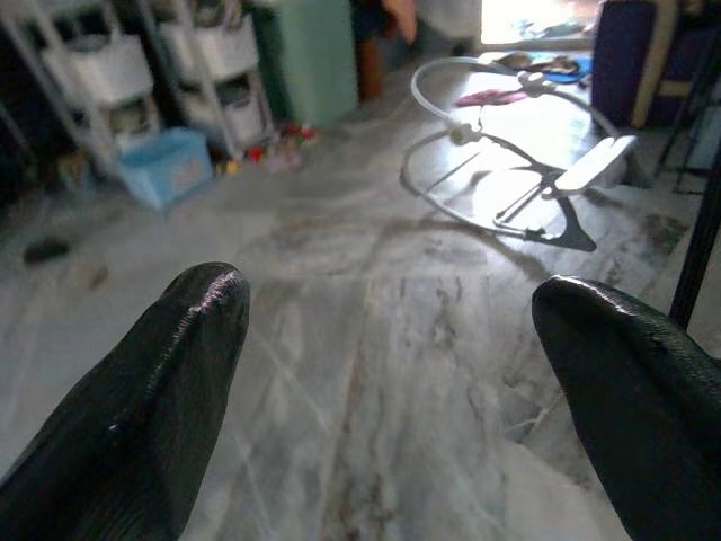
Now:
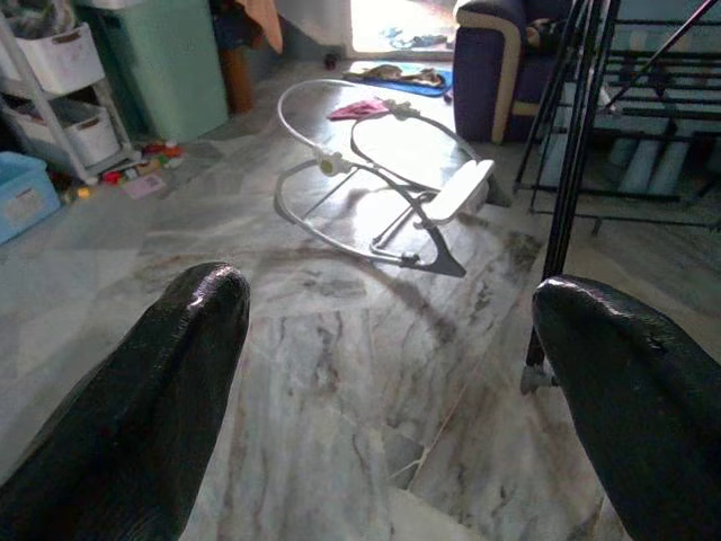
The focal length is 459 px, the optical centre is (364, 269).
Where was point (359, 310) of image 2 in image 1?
[480, 278]
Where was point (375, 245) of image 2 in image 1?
[499, 219]
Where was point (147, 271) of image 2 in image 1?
[281, 232]
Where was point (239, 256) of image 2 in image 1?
[364, 223]
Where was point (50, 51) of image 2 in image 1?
[219, 40]
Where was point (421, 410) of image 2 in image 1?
[540, 374]
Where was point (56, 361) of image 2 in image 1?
hidden
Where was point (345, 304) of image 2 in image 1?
[465, 271]
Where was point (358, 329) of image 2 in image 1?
[478, 294]
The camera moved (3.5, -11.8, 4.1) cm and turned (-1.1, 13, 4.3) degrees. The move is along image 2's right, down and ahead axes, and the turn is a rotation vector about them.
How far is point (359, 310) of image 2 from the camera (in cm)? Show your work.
Same point in image 1: (480, 278)
Lens distortion: small
Without the rotation = (480, 278) rotated by (1.1, -13, -4.3) degrees = (374, 264)
Shift in y = 264 - 310 = -46 px
Pixels from centre = 264 - 269 = -5 px
Depth = (focal length · move down - pixels from centre · move ahead) / shift = (459 · (-11.8) - (-5) · 4.1) / (-46) = (-5416.2 - (-20.5)) / (-46) = -5395.7 / (-46) = 117.3 cm
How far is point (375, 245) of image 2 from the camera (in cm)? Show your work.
Same point in image 1: (499, 219)
Lens distortion: small
Without the rotation = (499, 219) rotated by (1.1, -13, -4.3) degrees = (387, 206)
Shift in y = 206 - 245 = -39 px
Pixels from centre = 206 - 269 = -63 px
Depth = (focal length · move down - pixels from centre · move ahead) / shift = (459 · (-11.8) - (-63) · 4.1) / (-39) = (-5416.2 - (-258.3)) / (-39) = -5157.9 / (-39) = 132.3 cm
